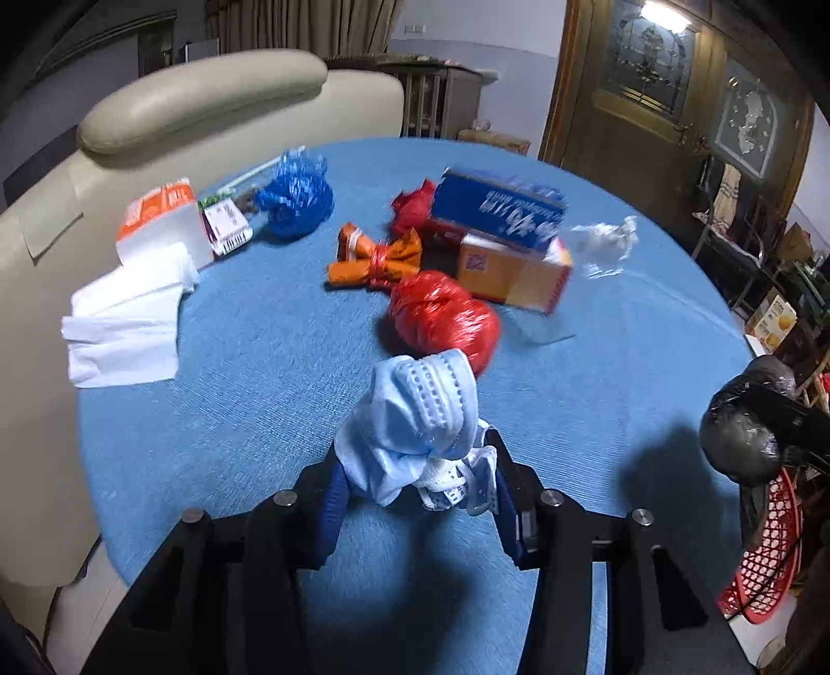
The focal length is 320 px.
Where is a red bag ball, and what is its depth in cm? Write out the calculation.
Location: (441, 317)
Edges: (390, 296), (498, 341)
Size in pixels = sqrt((498 - 390)**2 + (341 - 296)**2) = 117 px
Actual size ~ 6.7 cm
Distance = focal length * actual size / size in pixels = 320 * 6.7 / 117 = 18.3 cm
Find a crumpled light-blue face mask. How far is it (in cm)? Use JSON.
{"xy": [420, 405], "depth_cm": 8.5}
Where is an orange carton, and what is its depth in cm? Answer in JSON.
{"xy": [514, 275], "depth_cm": 21.9}
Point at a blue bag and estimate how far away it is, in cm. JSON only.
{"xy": [296, 198], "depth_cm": 25.0}
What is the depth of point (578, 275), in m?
0.280
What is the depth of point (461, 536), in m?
0.133
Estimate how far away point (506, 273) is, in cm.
21.8
